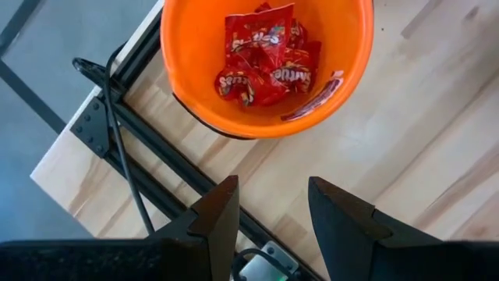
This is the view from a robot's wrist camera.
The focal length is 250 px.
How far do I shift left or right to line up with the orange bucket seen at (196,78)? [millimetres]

62 millimetres to the left

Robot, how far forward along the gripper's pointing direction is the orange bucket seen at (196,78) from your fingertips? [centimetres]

14.0 centimetres

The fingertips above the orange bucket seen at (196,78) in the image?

no

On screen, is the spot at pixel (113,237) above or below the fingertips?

below

